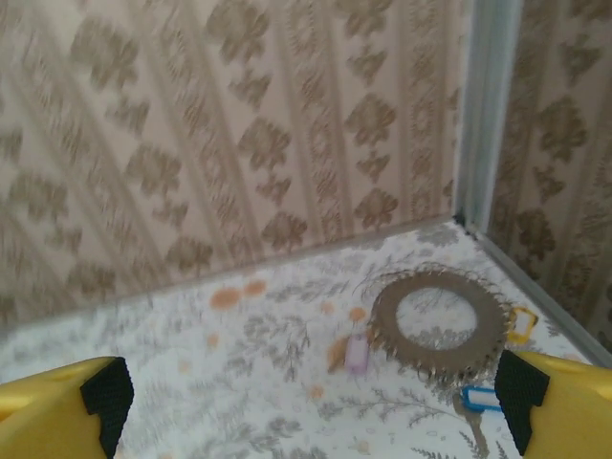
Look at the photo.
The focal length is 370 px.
Q1. Distance of the yellow tag at pixel (517, 325) from the lens?
A1. 386 mm

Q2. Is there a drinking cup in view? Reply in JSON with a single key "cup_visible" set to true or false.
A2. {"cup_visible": false}

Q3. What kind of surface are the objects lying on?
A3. A white surface with a floral print

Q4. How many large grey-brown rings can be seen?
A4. Just one

Q5. which is nearer, the blue clip at pixel (481, 397) or pixel (147, 198)
A5. the blue clip at pixel (481, 397)

